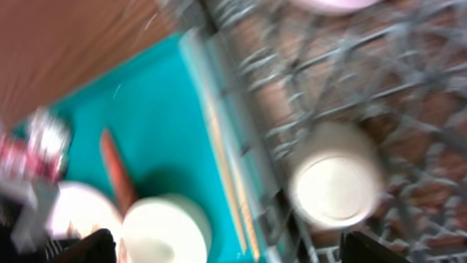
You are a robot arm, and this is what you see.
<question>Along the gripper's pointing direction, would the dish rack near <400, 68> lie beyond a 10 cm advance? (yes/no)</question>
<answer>yes</answer>
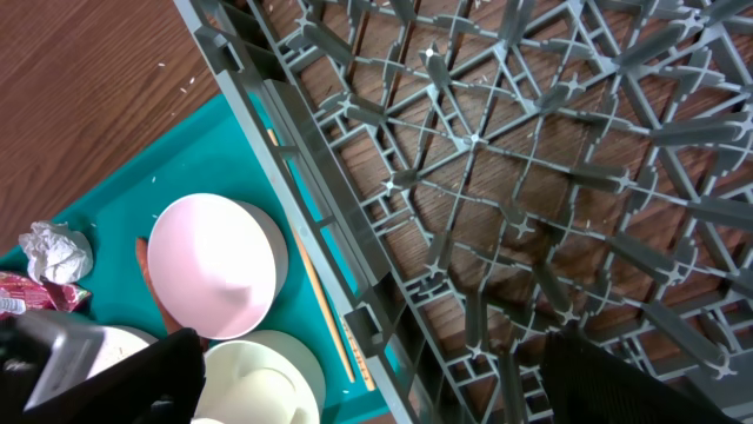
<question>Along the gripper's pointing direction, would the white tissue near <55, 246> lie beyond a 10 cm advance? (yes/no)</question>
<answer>yes</answer>
